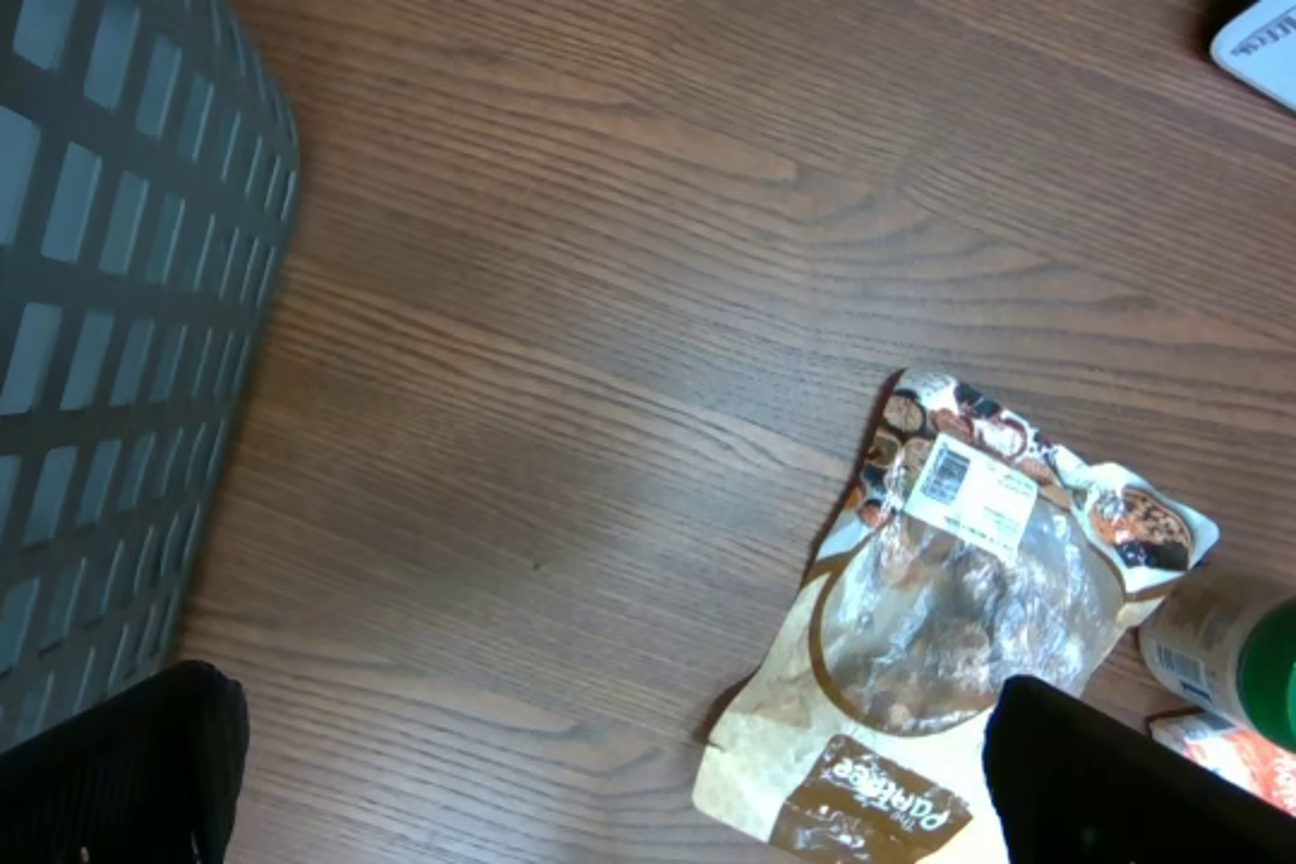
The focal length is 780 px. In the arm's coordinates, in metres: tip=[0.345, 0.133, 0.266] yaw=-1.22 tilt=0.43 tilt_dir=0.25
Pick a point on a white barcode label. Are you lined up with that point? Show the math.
White barcode label: at (968, 483)
Going straight down, the gripper lands at: (581, 487)
Offset right in the picture ≈ 0.172 m
Offset up in the picture ≈ 0.005 m
Picture right, in the arm's axes = (cos(yaw), sin(yaw)) = (cos(-1.22), sin(-1.22)) = (0.344, -0.939)
Picture up, in the arm's axes = (-sin(yaw), cos(yaw)) = (0.939, 0.344)
Move = offset right × picture right + offset up × picture up = 0.172 × (0.344, -0.939) + 0.005 × (0.939, 0.344) = (0.064, -0.160) m
New position = tip + move = (0.345, 0.133) + (0.064, -0.160) = (0.409, -0.027) m
Length of the move = √(0.064² + (-0.160)²) = 0.172 m
Lined up (within 0.02 m)? 0.172 ≥ 0.02, so no
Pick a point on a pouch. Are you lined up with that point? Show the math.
Pouch: at (968, 603)
Going straight down, the gripper lands at: (581, 487)
Offset right in the picture ≈ 0.171 m
Offset up in the picture ≈ -0.048 m
Picture right, in the arm's axes = (cos(yaw), sin(yaw)) = (cos(-1.22), sin(-1.22)) = (0.344, -0.939)
Picture up, in the arm's axes = (-sin(yaw), cos(yaw)) = (0.939, 0.344)
Move = offset right × picture right + offset up × picture up = 0.171 × (0.344, -0.939) + (-0.048) × (0.939, 0.344) = (0.014, -0.177) m
New position = tip + move = (0.345, 0.133) + (0.014, -0.177) = (0.359, -0.044) m
Length of the move = √(0.014² + (-0.177)²) = 0.178 m
Lined up (within 0.02 m)? 0.178 ≥ 0.02, so no
